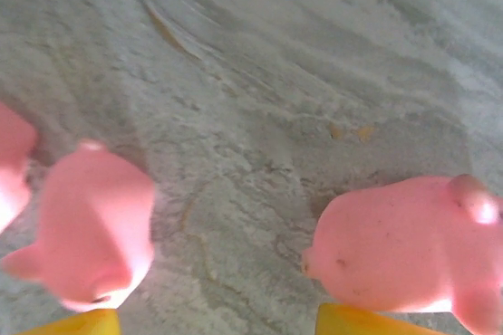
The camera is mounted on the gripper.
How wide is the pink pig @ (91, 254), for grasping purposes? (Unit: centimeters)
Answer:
3.4 cm
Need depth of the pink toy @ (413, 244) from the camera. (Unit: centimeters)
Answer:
8.0 cm
